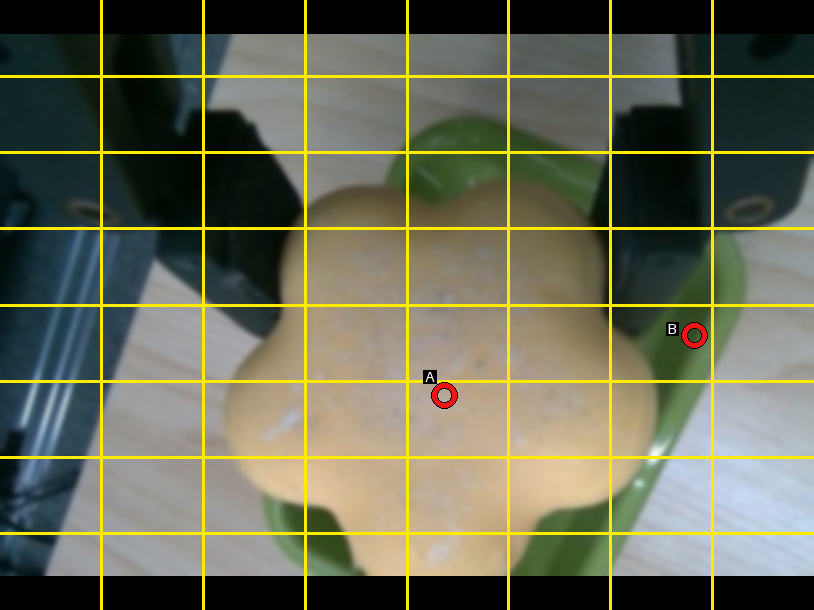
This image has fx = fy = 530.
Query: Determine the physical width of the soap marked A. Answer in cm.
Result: 6.2 cm
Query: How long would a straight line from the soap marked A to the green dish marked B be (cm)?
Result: 7.2 cm
